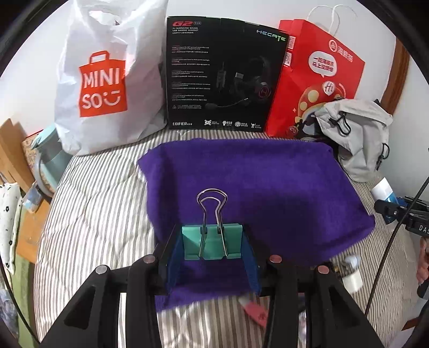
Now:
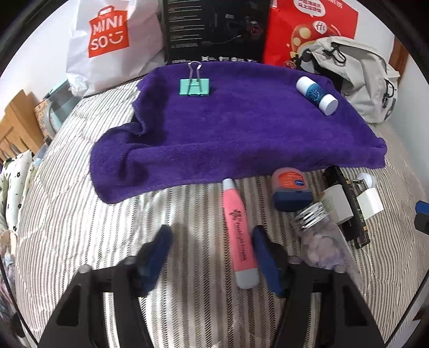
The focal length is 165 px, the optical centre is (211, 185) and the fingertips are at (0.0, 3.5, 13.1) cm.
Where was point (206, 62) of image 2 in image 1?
[212, 133]
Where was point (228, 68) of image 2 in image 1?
[237, 147]
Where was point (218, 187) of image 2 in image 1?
[226, 299]
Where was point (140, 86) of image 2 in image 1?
[144, 170]
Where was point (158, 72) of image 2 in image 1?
[164, 154]
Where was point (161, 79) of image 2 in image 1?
[168, 164]
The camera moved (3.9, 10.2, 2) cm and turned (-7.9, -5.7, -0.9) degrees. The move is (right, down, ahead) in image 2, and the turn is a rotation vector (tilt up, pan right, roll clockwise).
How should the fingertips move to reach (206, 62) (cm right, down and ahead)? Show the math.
In image 1: (212, 133)
Lens distortion: too large to triangulate
Depth by eye ≈ 22.0 cm
Right of the camera ≈ -0.9 cm
Down from the camera ≈ -20.6 cm
From the fingertips = (right, down, depth) - fingertips = (-0.9, -20.6, 22.0) - (0.0, 3.5, 13.1) = (-0.9, -24.1, 8.9) cm
Would the fingertips close on that exact spot? no
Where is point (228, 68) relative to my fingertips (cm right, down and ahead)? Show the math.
In image 1: (237, 147)
Lens distortion: too large to triangulate
Depth by eye ≈ 22.7 cm
Right of the camera ≈ 2.9 cm
Down from the camera ≈ -19.8 cm
From the fingertips = (right, down, depth) - fingertips = (2.9, -19.8, 22.7) - (0.0, 3.5, 13.1) = (2.9, -23.3, 9.6) cm
Would the fingertips close on that exact spot? no
